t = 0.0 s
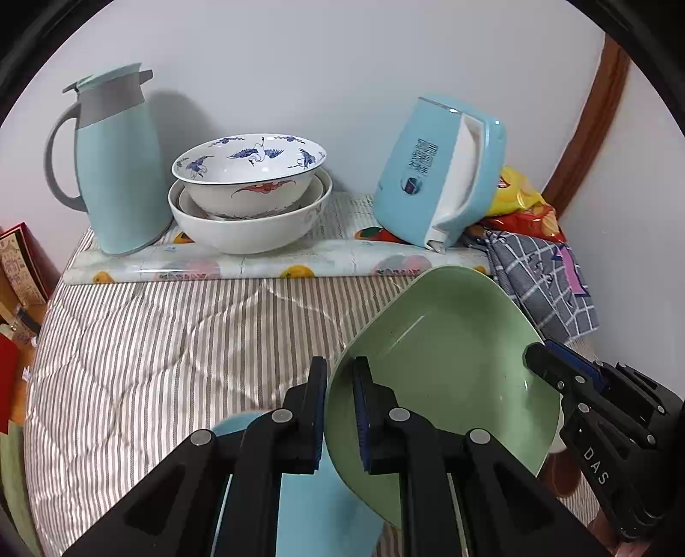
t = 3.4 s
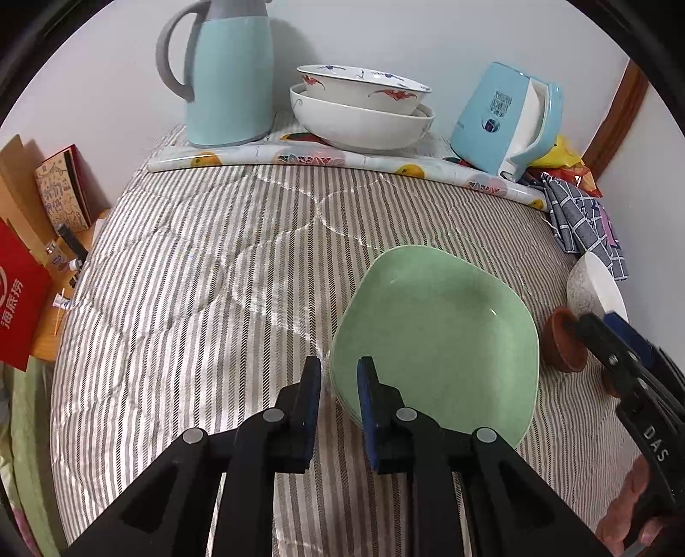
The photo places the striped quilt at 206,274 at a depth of 193 mm.
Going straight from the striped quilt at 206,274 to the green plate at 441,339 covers 189 mm.
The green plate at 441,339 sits 180 mm from the camera.
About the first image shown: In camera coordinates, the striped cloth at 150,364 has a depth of 199 mm.
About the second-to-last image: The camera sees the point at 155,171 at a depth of 238 mm.
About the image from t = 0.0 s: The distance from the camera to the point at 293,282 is 286 mm.
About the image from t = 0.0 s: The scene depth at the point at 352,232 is 358 mm.
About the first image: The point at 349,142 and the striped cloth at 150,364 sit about 398 mm from each other.
